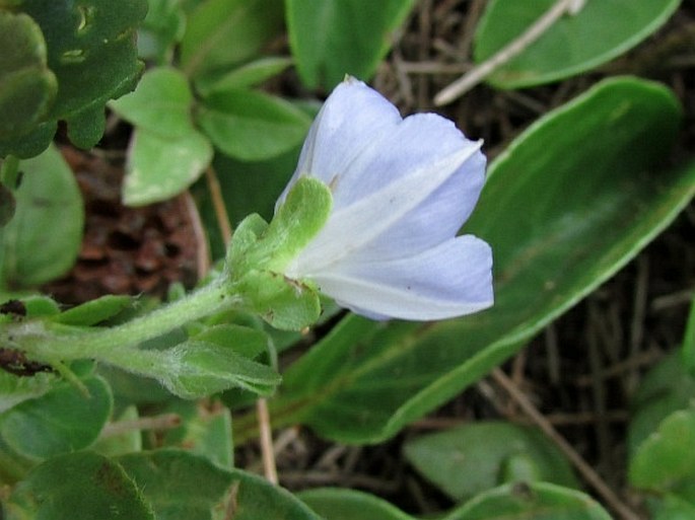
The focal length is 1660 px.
Q1. Distance of the hairy green stem located at (122, 333) relative to the flower petal located at (375, 215)? Reply in plain English.
A1. It's about 1.8 centimeters.

Q2. Find the real distance, not the image one, between the spot at pixel (596, 103) and the pale blue flower located at (394, 210). Reply in plain English.
A2. About 5.8 centimeters.

Q3. Is the pale blue flower located at (394, 210) nearer than 6 centimeters to the camera or not? Reply YES or NO.
A3. NO.

Q4. Pick the nearer of the spot at pixel (153, 253) and the flower petal located at (375, 215). Reply in plain English.
A4. The closer one is the flower petal located at (375, 215).

Q5. I wonder if the spot at pixel (596, 103) is further away from the camera than the hairy green stem located at (122, 333). Reply YES or NO.
A5. YES.

